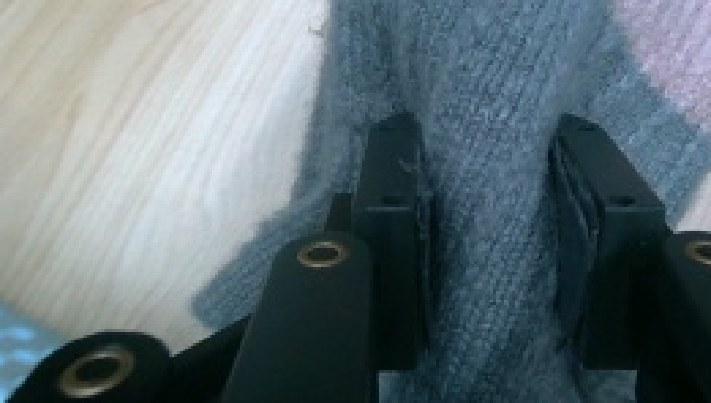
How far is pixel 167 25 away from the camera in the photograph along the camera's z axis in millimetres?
266

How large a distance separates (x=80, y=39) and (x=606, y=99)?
9.35 inches

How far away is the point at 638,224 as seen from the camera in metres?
0.074

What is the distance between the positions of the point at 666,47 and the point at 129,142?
0.215 meters

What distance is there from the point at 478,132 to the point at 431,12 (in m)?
0.022

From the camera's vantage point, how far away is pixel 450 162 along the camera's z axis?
0.317 feet

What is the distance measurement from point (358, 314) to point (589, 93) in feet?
0.221

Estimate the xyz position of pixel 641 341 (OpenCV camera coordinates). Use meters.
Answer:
(0.039, 0.019, 0.077)

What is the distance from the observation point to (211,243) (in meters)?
0.244

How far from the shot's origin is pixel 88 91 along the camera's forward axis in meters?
0.265

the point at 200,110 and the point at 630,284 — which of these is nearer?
the point at 630,284

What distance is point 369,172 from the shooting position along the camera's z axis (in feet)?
0.293

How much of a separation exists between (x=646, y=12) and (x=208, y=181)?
18.7 cm

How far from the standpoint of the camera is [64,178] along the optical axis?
0.259m

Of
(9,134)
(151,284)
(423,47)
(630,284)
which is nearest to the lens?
(630,284)

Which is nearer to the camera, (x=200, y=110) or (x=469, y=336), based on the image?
(x=469, y=336)

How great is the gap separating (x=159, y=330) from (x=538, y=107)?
191 mm

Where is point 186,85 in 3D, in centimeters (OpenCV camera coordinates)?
(-7.0, -4.9, 25.9)

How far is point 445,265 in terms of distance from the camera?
0.318 feet

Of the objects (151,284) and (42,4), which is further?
(42,4)

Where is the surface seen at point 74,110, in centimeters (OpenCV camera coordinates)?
(-11.6, -3.9, 26.4)

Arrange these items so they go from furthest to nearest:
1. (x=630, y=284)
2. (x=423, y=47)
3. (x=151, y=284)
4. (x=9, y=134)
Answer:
(x=9, y=134), (x=151, y=284), (x=423, y=47), (x=630, y=284)

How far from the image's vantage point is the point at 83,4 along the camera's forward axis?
10.78 inches
